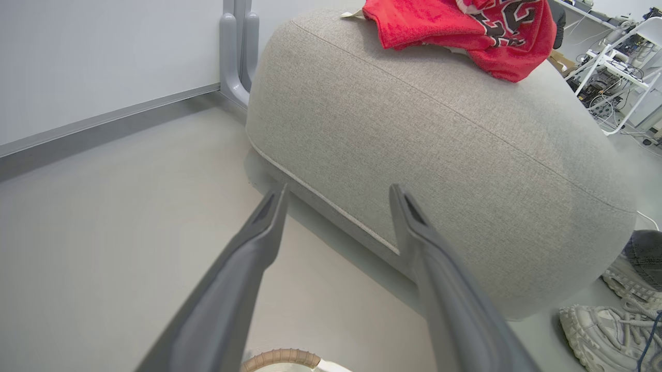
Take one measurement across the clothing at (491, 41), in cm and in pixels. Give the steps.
True span ≈ 21.7 cm
Edge pixels: (380, 41), (554, 41)
Span in pixels = 554 - 380 = 174 px
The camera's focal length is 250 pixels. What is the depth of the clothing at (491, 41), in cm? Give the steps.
Distance from the camera = focal length * true span / span in pixels = 250 * 21.7 / 174 = 31.2 cm
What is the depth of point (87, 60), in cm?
38.1
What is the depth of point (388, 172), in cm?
33.0
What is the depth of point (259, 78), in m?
0.392
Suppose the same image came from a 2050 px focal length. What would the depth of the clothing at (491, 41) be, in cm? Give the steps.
Distance from the camera = focal length * true span / span in pixels = 2050 * 21.7 / 174 = 255.7 cm
